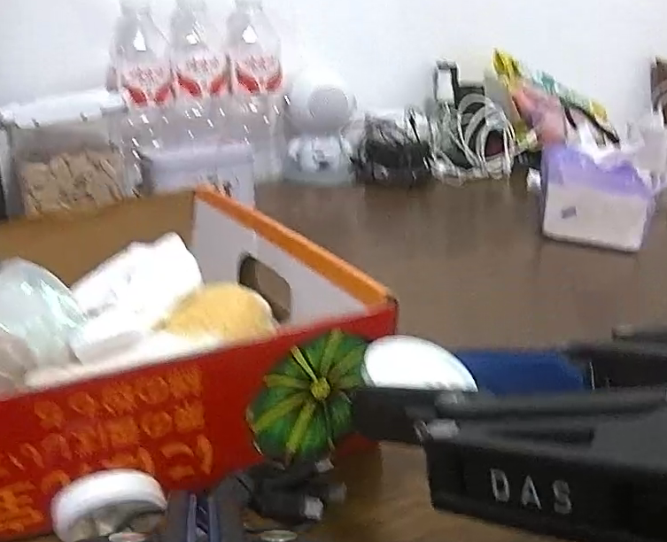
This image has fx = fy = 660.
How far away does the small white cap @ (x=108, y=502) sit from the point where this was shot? Along the camera's viewing axis, the small white cap @ (x=108, y=502) is 203 mm out.
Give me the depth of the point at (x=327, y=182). Looking through the camera, the point at (x=327, y=182) is about 784 mm away.
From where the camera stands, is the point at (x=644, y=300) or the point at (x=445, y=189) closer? Looking at the point at (x=644, y=300) and the point at (x=445, y=189), the camera sits closer to the point at (x=644, y=300).
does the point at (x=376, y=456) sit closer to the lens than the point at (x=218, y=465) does No.
